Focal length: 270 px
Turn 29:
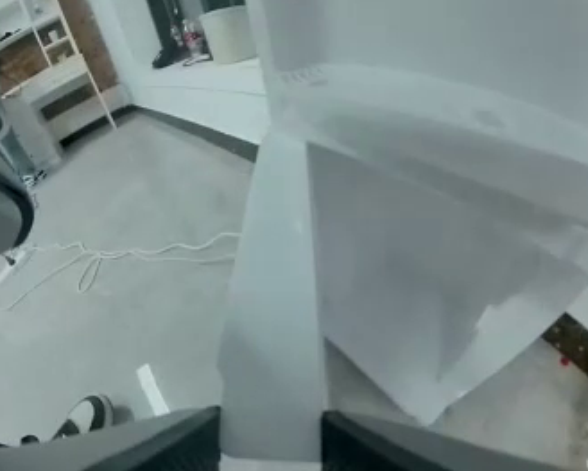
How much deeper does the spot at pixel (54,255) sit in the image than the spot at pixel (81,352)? 332 millimeters
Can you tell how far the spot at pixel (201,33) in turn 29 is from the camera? 1351 millimeters
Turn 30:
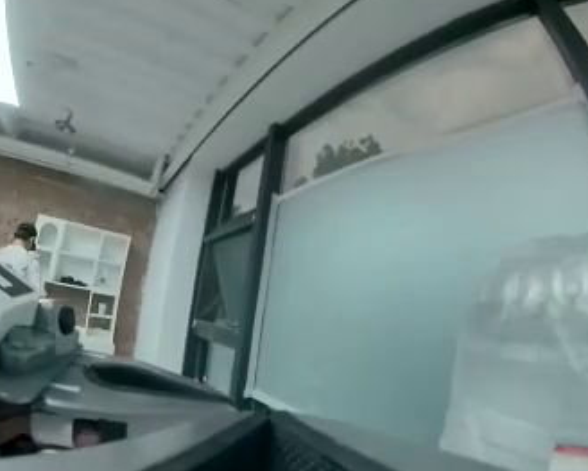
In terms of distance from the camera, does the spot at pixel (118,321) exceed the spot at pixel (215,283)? Yes
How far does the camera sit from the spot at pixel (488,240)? 778 millimeters
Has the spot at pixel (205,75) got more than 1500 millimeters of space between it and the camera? Yes
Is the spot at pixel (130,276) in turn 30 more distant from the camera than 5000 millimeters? No
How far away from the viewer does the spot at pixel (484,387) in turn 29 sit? 394 millimeters
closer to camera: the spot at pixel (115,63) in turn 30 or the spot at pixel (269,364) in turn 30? The spot at pixel (269,364) in turn 30
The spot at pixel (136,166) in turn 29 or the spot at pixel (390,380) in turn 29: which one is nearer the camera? The spot at pixel (390,380) in turn 29
